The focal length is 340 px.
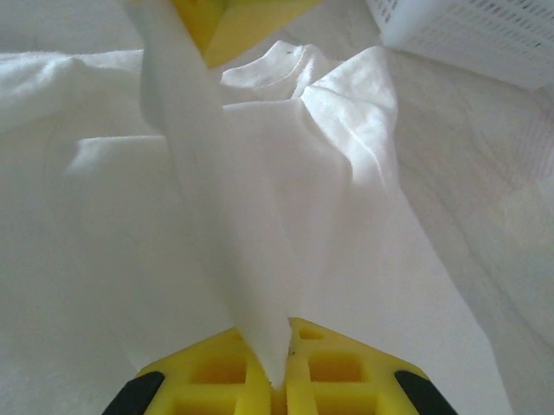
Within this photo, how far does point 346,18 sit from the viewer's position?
1.095 ft

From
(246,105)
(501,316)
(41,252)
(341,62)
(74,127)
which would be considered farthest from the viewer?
(341,62)

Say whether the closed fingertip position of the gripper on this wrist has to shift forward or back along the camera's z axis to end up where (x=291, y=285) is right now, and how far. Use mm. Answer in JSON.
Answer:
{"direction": "forward", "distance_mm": 67}

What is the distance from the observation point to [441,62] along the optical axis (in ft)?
1.23

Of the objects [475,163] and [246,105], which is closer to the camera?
[246,105]

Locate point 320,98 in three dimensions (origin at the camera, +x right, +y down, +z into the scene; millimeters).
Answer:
(31, -71, 218)

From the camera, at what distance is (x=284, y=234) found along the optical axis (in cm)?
16.7

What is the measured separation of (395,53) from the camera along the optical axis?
341 mm

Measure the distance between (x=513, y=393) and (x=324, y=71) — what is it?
247mm

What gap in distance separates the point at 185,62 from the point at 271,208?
0.348 feet

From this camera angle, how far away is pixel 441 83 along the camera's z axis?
357 mm

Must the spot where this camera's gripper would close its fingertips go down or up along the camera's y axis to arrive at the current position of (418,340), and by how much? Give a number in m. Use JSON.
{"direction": "down", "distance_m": 0.037}

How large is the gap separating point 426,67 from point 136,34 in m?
0.29

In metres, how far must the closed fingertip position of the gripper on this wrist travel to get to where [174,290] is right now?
0.07

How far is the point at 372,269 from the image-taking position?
0.18 meters

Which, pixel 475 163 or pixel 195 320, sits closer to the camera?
pixel 195 320

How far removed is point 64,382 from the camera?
0.12m

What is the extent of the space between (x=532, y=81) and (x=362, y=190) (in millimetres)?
397

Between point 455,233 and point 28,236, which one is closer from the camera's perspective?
point 28,236

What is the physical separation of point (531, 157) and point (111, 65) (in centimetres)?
41.2

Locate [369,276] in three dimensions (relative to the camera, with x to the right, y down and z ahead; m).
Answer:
(0.052, 0.036, 0.182)

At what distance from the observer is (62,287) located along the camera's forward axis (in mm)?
130

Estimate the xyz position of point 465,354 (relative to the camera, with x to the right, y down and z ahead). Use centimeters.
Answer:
(11.4, 8.7, 20.0)

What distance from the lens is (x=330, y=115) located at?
21.3 centimetres

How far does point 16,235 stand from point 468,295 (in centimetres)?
25.4

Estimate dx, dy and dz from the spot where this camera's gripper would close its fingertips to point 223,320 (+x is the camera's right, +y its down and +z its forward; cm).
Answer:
(-2.3, 1.4, 5.7)

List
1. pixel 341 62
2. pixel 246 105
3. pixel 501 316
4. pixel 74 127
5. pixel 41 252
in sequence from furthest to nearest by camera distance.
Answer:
pixel 341 62 > pixel 501 316 > pixel 246 105 > pixel 74 127 > pixel 41 252
